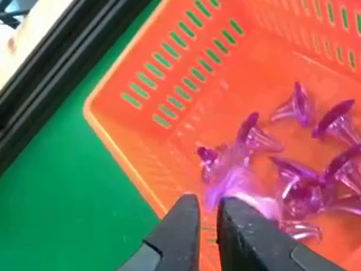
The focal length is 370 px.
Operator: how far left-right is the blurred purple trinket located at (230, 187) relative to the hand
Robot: Something like 0.6 in to the right.
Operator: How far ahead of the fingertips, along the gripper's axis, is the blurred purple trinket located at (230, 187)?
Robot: 3.0 in ahead.
